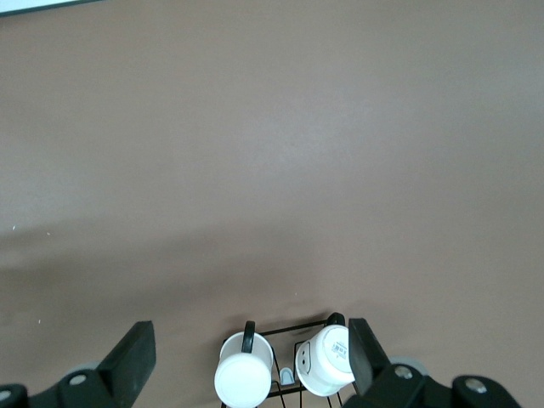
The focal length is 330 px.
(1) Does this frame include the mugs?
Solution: Yes.
